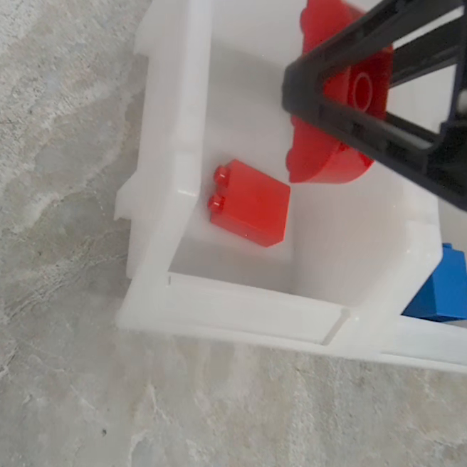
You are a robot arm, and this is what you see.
Measuring horizontal pixel position from the image's left edge, is the binned red lego at pixel column 247, row 206 farther from that edge than the blue lego at pixel column 441, row 300?
A: no
B: yes
Answer:
A: no
If the items were numbered upward starting from the bottom of the picture, which of the blue lego at pixel column 441, row 300 or the binned red lego at pixel column 247, row 206 gets the larger number?
A: the blue lego
B: the binned red lego
Answer:
B: the binned red lego
To move the binned red lego at pixel column 247, row 206 onto the spot of the blue lego at pixel column 441, row 300 by the shortest path, which way does it go in the image, right or left?
A: right
B: left
Answer:
A: right
